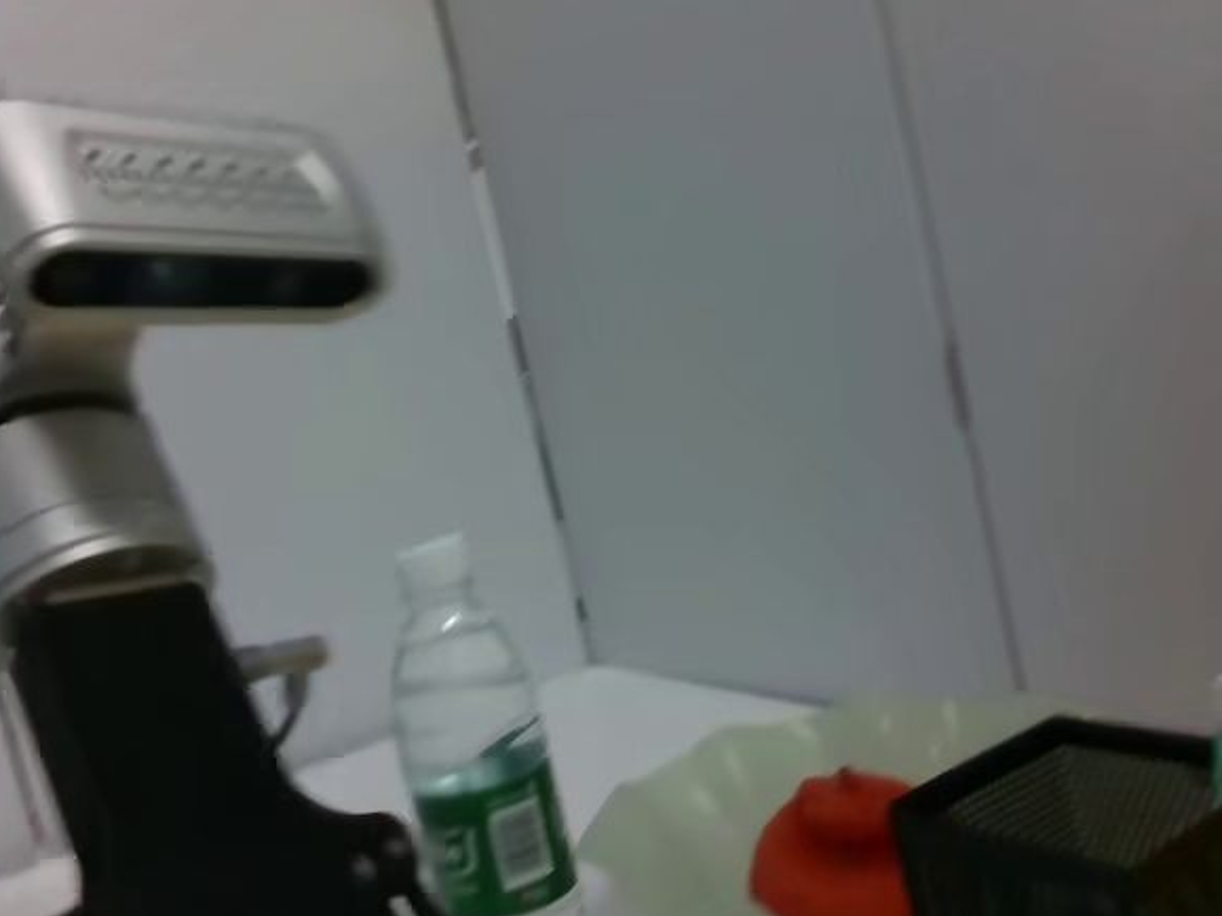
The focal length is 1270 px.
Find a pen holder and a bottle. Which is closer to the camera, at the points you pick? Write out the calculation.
Pen holder: at (1056, 796), depth: about 36.2 cm
Bottle: at (469, 727), depth: about 50.3 cm
Depths: 36.2 < 50.3
Answer: pen holder
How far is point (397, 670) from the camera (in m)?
0.520
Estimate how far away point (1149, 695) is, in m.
0.580
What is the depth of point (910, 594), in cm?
69.1
